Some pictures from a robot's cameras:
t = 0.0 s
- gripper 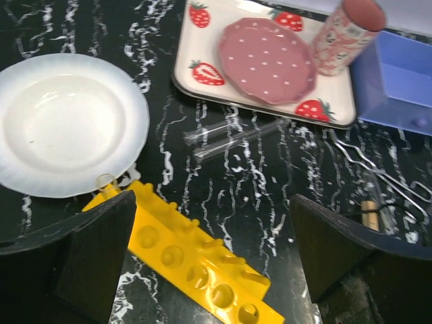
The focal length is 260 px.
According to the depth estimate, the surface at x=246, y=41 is 49.5 centimeters from the camera.
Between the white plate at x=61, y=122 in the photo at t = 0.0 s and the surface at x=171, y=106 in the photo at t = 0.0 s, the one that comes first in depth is the white plate at x=61, y=122 in the photo at t = 0.0 s.
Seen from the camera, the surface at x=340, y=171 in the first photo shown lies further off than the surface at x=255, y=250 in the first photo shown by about 8.3 centimeters.
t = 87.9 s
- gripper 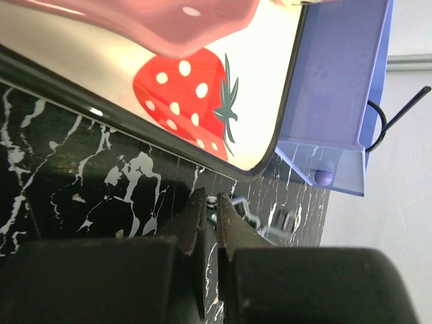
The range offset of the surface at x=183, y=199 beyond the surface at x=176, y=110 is 2.4 centimeters.
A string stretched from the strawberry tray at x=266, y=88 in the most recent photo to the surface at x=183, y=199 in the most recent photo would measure 10.2 centimeters.
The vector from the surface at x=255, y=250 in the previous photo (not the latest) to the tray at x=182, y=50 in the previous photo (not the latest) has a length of 35.1 centimeters.
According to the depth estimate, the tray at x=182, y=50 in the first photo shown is 45.8 centimeters from the camera.
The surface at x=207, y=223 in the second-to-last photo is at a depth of 37.2 centimeters.
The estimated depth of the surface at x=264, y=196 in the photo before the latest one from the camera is 40.7 centimeters.
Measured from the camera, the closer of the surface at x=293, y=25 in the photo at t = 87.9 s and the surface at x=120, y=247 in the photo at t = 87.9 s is the surface at x=120, y=247 in the photo at t = 87.9 s.
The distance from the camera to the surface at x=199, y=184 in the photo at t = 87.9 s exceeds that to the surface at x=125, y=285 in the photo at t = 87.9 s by 11.8 centimeters.
